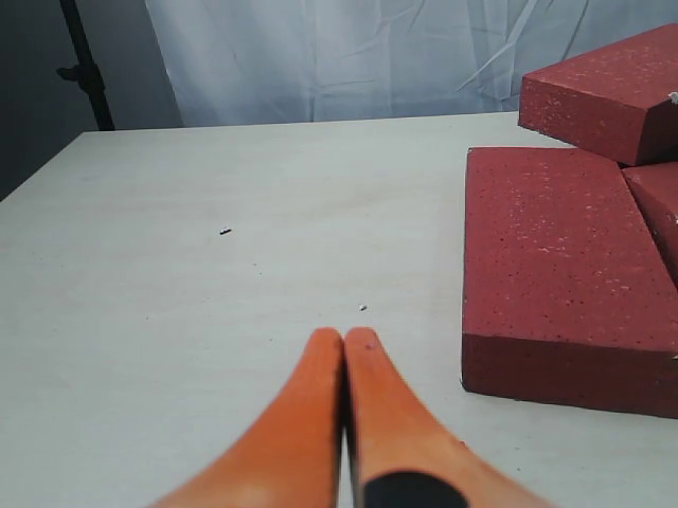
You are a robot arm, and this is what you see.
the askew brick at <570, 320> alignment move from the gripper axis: Right 0.128 metres and down 0.078 metres
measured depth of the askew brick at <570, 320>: 0.293 metres
